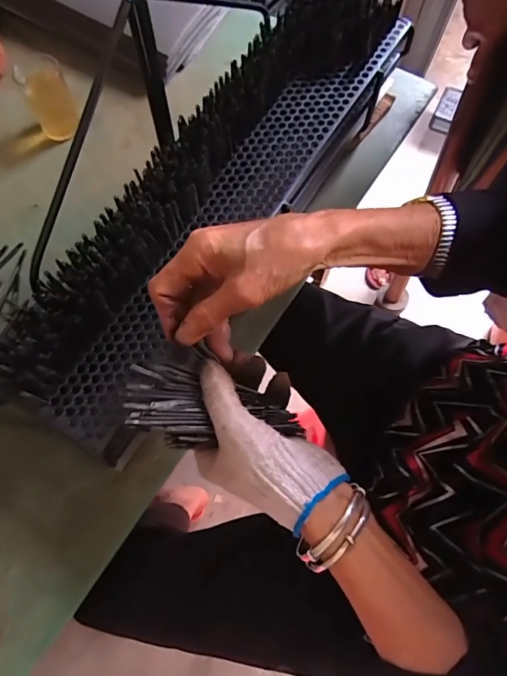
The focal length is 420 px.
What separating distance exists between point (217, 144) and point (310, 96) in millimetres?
135

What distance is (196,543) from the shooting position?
520 mm

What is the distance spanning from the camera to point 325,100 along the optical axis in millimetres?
482

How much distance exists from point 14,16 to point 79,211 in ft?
1.240

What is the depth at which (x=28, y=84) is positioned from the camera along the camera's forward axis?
51.7 centimetres

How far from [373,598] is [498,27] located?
0.592m

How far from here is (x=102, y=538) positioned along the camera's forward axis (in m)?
0.392

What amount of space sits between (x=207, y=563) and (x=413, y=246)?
425 mm

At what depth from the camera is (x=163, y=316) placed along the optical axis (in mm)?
311

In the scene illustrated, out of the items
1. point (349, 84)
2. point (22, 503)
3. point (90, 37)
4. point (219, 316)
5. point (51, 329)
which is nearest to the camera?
point (219, 316)

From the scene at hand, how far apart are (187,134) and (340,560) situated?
0.386 metres

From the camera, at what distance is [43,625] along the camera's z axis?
14.62 inches

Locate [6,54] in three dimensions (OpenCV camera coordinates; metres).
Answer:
(-0.364, -0.416, 0.619)

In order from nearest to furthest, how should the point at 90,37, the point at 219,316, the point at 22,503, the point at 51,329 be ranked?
the point at 219,316 → the point at 51,329 → the point at 22,503 → the point at 90,37

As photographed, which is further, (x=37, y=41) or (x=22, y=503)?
(x=37, y=41)

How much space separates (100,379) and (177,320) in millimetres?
110

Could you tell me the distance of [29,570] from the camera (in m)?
0.387

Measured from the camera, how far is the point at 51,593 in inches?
14.92

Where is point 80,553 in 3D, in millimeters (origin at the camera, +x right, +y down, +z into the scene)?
(-166, 206, 388)

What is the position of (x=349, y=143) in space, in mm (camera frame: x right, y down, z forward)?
(123, -252, 564)

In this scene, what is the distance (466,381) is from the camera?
404 millimetres

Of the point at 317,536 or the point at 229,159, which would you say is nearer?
the point at 317,536
